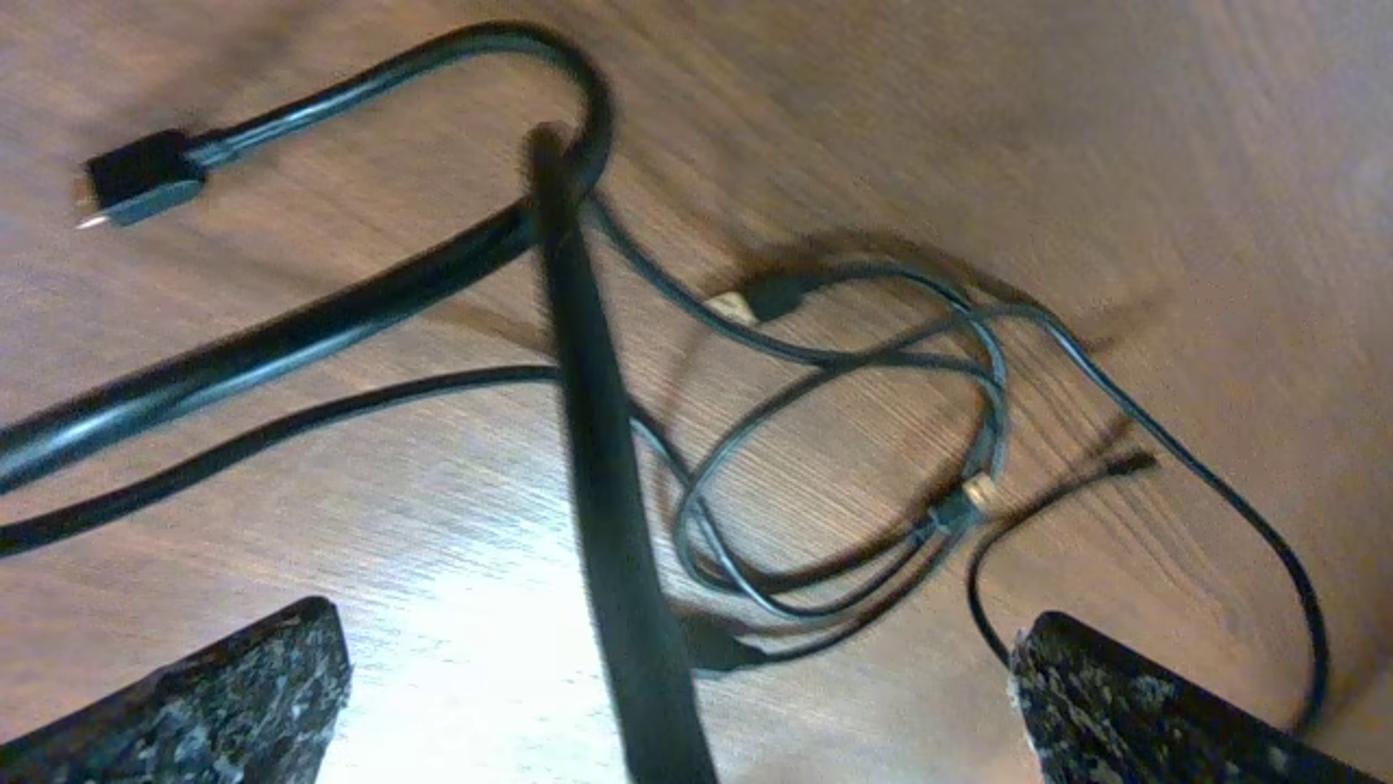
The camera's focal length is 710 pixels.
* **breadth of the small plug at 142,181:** 15 millimetres
